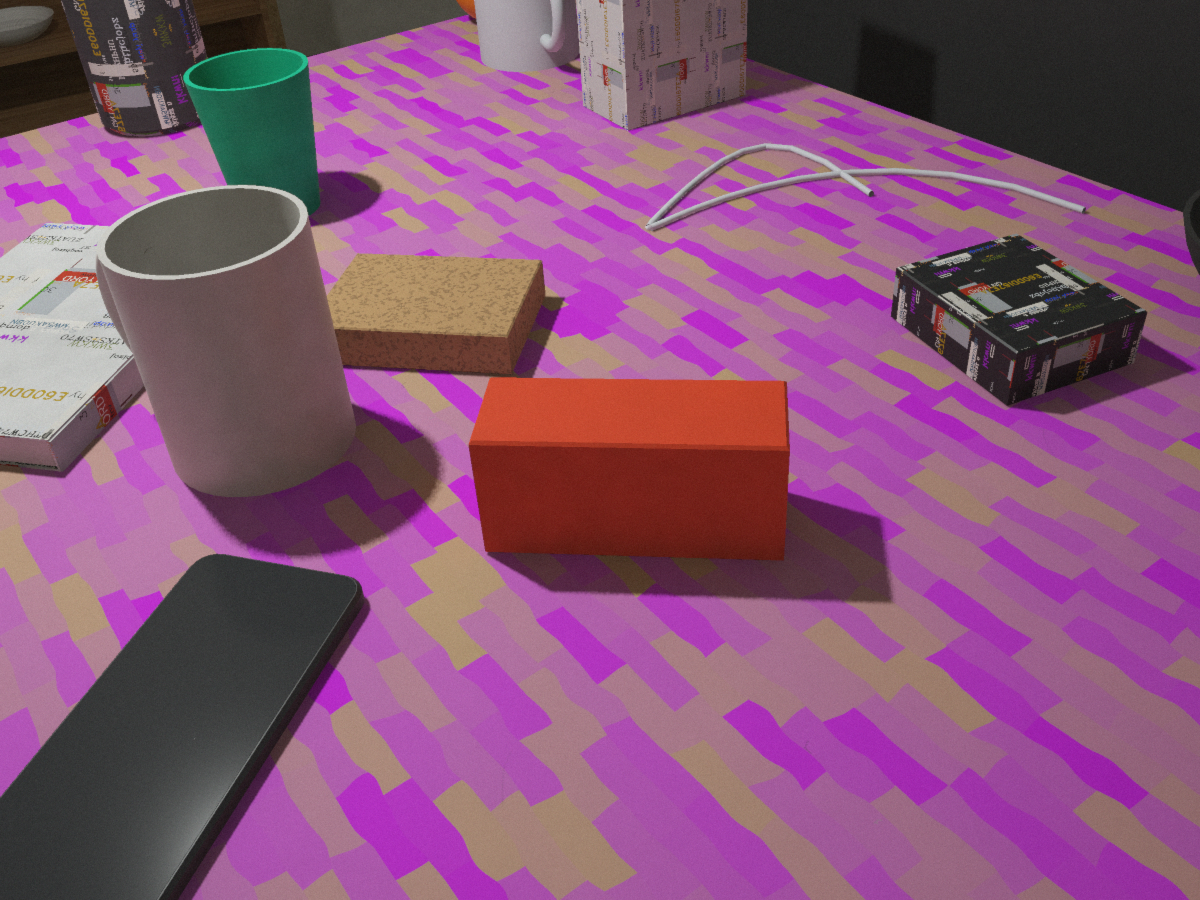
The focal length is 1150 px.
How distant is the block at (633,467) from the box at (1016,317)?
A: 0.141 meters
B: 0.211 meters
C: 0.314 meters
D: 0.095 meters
B
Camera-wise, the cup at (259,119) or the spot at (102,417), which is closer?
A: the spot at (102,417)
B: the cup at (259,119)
A
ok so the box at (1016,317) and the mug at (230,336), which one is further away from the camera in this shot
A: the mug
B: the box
B
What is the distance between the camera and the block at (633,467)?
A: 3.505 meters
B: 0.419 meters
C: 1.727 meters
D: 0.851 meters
B
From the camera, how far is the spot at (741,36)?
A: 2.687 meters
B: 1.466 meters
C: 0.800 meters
C
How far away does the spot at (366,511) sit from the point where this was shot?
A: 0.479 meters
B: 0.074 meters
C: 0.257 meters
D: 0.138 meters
A
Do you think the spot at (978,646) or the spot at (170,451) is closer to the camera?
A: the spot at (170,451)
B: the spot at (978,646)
B
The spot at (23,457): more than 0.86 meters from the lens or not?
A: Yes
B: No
B
